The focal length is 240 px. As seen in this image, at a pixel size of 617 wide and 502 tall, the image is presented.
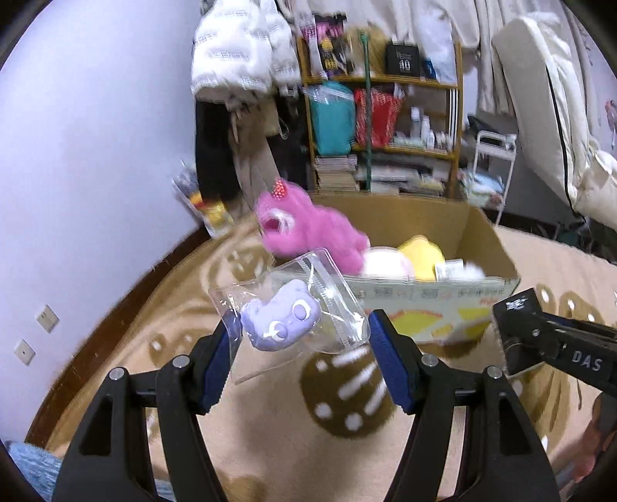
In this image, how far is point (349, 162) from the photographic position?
1.022 metres

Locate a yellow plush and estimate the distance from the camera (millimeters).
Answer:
[422, 255], 267 millimeters

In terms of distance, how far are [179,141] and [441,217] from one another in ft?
3.862

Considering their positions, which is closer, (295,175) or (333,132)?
(333,132)

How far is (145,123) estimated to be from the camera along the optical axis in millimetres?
784

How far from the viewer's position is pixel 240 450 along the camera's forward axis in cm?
16.5

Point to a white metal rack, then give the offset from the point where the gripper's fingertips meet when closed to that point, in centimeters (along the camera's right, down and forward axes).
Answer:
(494,166), offset (95.5, -46.5, 73.3)

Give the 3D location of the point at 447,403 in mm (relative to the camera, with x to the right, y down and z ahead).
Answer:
(42, 44, 50)

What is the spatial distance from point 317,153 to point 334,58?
47.0 centimetres

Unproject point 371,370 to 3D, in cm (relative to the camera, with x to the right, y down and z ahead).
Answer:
(7.2, 12.9, 22.9)

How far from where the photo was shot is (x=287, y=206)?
0.205 metres

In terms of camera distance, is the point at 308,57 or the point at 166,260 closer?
the point at 308,57

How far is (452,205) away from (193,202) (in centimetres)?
105.9

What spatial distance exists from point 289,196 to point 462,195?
0.961m

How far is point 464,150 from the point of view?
837 mm

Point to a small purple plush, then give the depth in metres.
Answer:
(280, 324), 0.102 metres

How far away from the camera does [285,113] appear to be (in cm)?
106.3

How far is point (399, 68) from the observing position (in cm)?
72.2

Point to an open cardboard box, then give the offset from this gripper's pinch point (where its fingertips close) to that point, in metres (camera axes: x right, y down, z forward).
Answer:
(424, 305), offset (0.110, 0.015, 0.066)

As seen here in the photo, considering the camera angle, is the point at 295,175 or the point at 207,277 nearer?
the point at 207,277

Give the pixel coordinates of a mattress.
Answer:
[540,97]

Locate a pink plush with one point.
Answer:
[305,228]

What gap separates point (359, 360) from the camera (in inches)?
9.44
